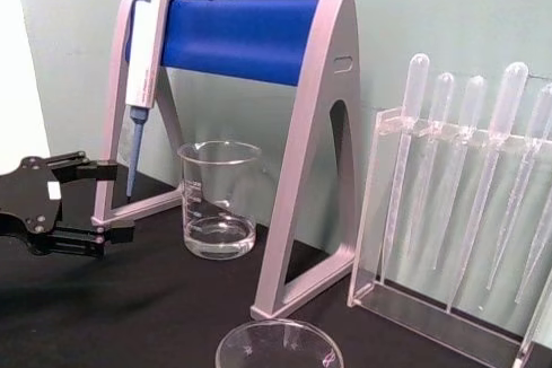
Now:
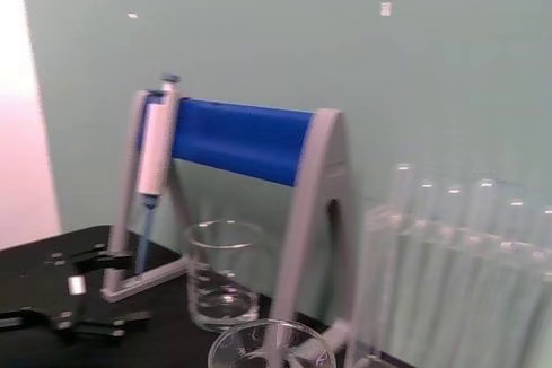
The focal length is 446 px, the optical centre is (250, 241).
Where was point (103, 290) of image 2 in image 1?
[92, 218]
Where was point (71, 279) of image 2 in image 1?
[49, 184]
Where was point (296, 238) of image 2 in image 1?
[298, 143]
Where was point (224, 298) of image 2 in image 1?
[220, 226]
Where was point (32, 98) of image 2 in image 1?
[16, 25]
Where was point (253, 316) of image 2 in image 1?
[250, 244]
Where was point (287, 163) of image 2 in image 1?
[290, 60]
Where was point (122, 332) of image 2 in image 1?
[105, 239]
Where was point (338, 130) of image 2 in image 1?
[346, 16]
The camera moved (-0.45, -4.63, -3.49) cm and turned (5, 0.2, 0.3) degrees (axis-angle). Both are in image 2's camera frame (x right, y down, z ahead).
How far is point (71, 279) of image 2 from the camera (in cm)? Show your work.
Same point in image 1: (49, 184)
Lens distortion: small
With the camera's turn undone = (49, 184) rotated by (-5, -0.2, -0.3) degrees = (48, 224)
Parallax in y = 224 - 279 = -55 px
Pixels from centre = 224 - 241 = -17 px
Depth = (focal length * move down - pixels from centre * move ahead) / parallax = (446 * (-4.63) - (-17) * (-3.49)) / (-55) = (-2064.98 - 59.33) / (-55) = -2124.31 / (-55) = 38.6 cm
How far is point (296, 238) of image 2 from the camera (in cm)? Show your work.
Same point in image 1: (298, 143)
Lens distortion: small
With the camera's turn undone = (298, 143) rotated by (-5, -0.2, -0.3) degrees = (295, 183)
Parallax in y = 183 - 238 = -55 px
Pixels from centre = 183 - 241 = -58 px
Depth = (focal length * move down - pixels from centre * move ahead) / parallax = (446 * (-4.63) - (-58) * (-3.49)) / (-55) = (-2064.98 - 202.42) / (-55) = -2267.4 / (-55) = 41.2 cm
